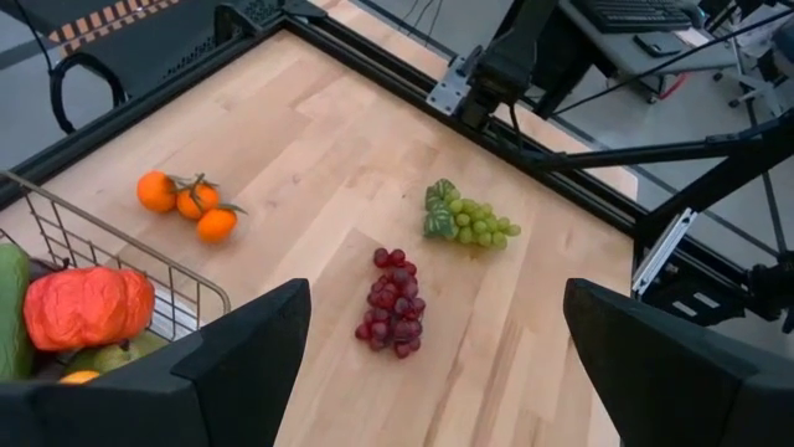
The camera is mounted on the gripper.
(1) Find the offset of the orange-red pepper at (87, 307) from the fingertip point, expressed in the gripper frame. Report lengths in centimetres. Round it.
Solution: 22cm to the left, 9cm down, 14cm forward
